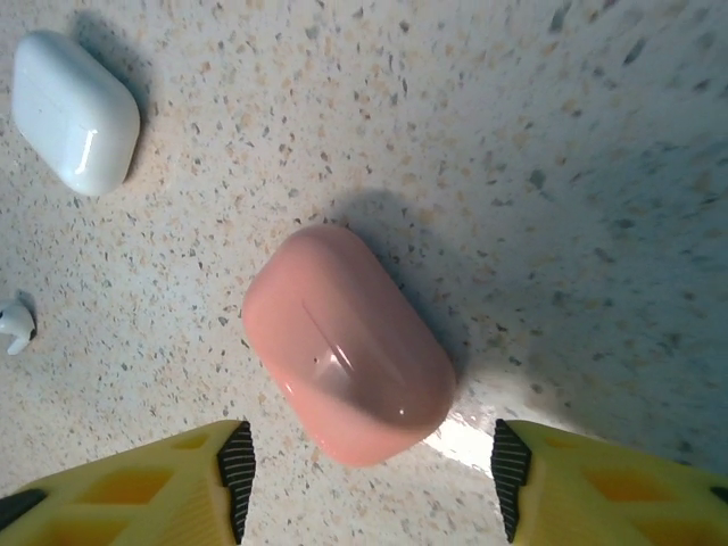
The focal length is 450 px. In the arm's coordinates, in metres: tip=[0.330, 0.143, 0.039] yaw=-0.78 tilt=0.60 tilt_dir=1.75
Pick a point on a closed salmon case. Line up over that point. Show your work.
Closed salmon case: pixel (347, 342)
Where the gripper would land: (388, 428)
Offset right in the image: about -0.010 m
Offset up in the image: about 0.018 m
Image right, in the arm's axes = (cos(yaw), sin(yaw)) = (cos(-0.78), sin(-0.78)) = (0.711, -0.703)
Image up, in the arm's axes = (-sin(yaw), cos(yaw)) = (0.703, 0.711)
Move = offset right * image right + offset up * image up = -0.010 * (0.711, -0.703) + 0.018 * (0.703, 0.711) = (0.006, 0.020) m
Target = tip + move = (0.330, 0.143) + (0.006, 0.020) = (0.336, 0.163) m
Distance to move = sqrt(0.006^2 + 0.020^2) = 0.021 m
Lined up before moving (within 0.02 m)? 0.021 >= 0.02, so no
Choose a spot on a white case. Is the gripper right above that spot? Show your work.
White case: pixel (75, 110)
Where the gripper would land: (388, 428)
Offset right in the image: about -0.116 m
Offset up in the image: about 0.084 m
Image right, in the arm's axes = (cos(yaw), sin(yaw)) = (cos(-0.78), sin(-0.78)) = (0.711, -0.703)
Image up, in the arm's axes = (-sin(yaw), cos(yaw)) = (0.703, 0.711)
Move = offset right * image right + offset up * image up = -0.116 * (0.711, -0.703) + 0.084 * (0.703, 0.711) = (-0.023, 0.141) m
Target = tip + move = (0.330, 0.143) + (-0.023, 0.141) = (0.307, 0.284) m
Distance to move = sqrt((-0.023)^2 + 0.141^2) = 0.143 m
Lined up (within 0.02 m)? 0.143 >= 0.02, so no
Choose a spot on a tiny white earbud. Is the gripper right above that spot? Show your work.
Tiny white earbud: pixel (14, 324)
Where the gripper would land: (388, 428)
Offset right in the image: about -0.219 m
Offset up in the image: about -0.002 m
Image right, in the arm's axes = (cos(yaw), sin(yaw)) = (cos(-0.78), sin(-0.78)) = (0.711, -0.703)
Image up, in the arm's axes = (-sin(yaw), cos(yaw)) = (0.703, 0.711)
Move = offset right * image right + offset up * image up = -0.219 * (0.711, -0.703) + (-0.002) * (0.703, 0.711) = (-0.157, 0.153) m
Target = tip + move = (0.330, 0.143) + (-0.157, 0.153) = (0.173, 0.296) m
Distance to move = sqrt((-0.157)^2 + 0.153^2) = 0.219 m
Lined up (within 0.02 m)? 0.219 >= 0.02, so no
